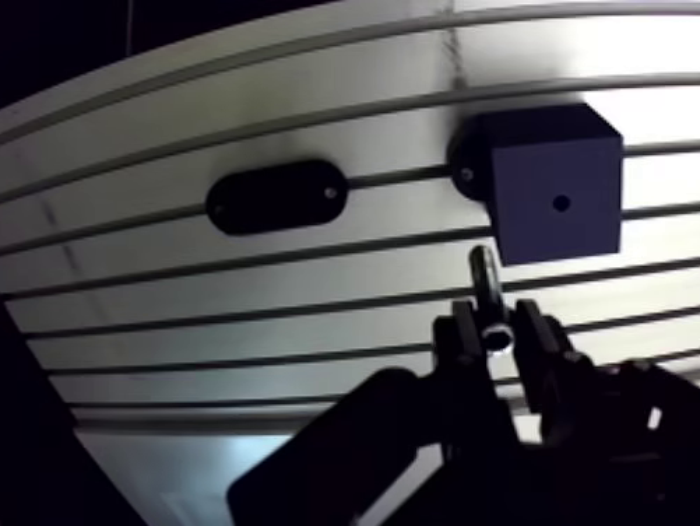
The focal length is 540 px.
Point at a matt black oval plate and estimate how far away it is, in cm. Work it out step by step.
Position in the image: (287, 196)
Edges: (272, 167), (281, 228)
Size in pixels = sqrt((281 - 272)^2 + (228 - 167)^2) = 62 px
Actual size: about 4.2 cm
Depth = focal length * actual size / size in pixels = 540 * 4.2 / 62 = 36.6 cm
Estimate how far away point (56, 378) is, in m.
0.491
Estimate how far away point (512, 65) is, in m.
0.316
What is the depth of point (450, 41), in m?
0.310
